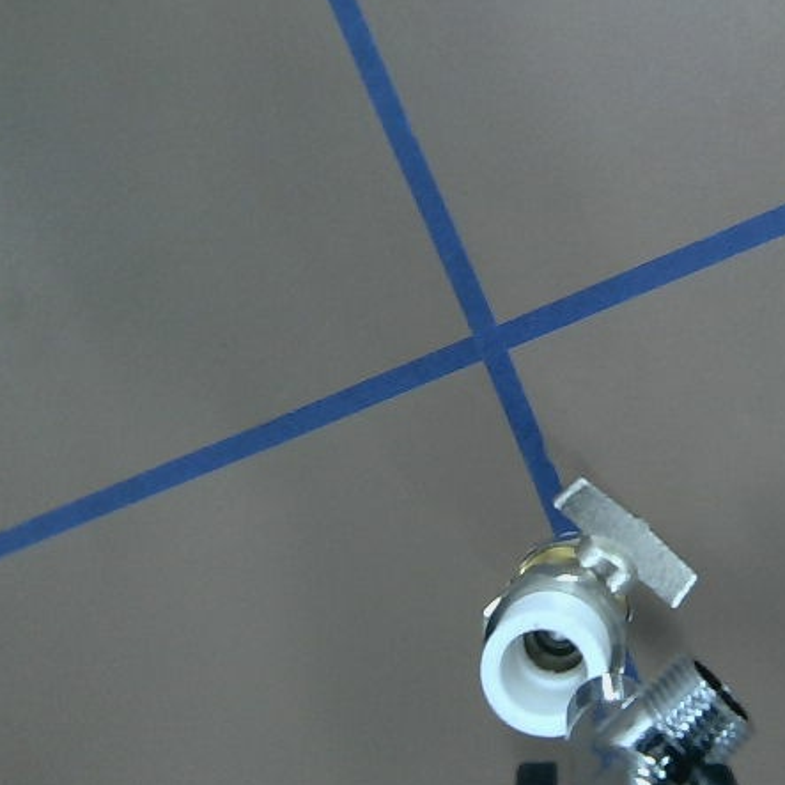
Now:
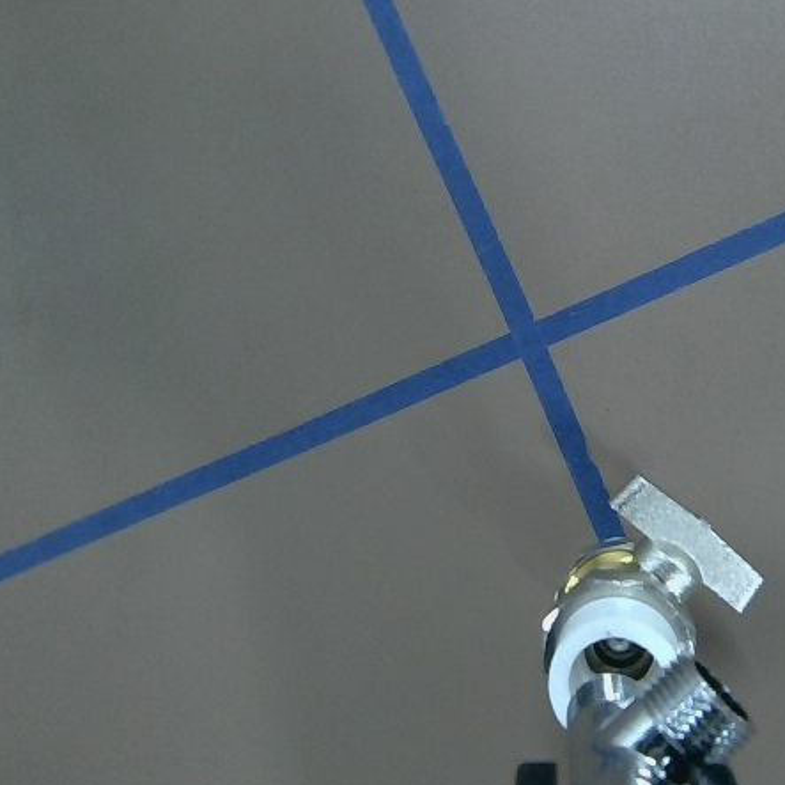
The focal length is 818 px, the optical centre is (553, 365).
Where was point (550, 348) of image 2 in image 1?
[510, 351]
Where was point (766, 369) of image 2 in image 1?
[714, 376]
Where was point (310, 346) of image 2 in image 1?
[284, 345]
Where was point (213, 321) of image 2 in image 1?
[193, 319]
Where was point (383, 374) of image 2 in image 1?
[352, 373]
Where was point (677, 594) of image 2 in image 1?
[615, 590]
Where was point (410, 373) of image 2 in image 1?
[377, 372]
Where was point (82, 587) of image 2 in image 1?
[71, 567]
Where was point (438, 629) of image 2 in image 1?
[402, 615]
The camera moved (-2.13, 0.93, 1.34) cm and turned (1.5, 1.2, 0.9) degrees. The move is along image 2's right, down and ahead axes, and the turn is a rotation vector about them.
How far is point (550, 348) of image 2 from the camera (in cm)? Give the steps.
Same point in image 1: (510, 351)
Lens distortion: small
Corrected for the turn = (510, 351) rotated by (-1.5, -1.2, -0.9) degrees = (493, 373)
Shift in x = 493 - 550 = -57 px
Pixels from centre = 493 - 553 = -60 px
Depth = (focal length * move right - pixels from centre * move ahead) / shift = (818 * (-2.13) - (-60) * 1.34) / (-57) = (-1742.34 - (-80.4)) / (-57) = -1661.94 / (-57) = 29.2 cm
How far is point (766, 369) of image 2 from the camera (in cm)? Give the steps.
Same point in image 1: (714, 376)
Lens distortion: small
Corrected for the turn = (714, 376) rotated by (-1.5, -1.2, -0.9) degrees = (697, 395)
Shift in x = 697 - 766 = -69 px
Pixels from centre = 697 - 553 = 144 px
Depth = (focal length * move right - pixels from centre * move ahead) / shift = (818 * (-2.13) - 144 * 1.34) / (-69) = (-1742.34 - 192.96) / (-69) = -1935.3 / (-69) = 28.0 cm
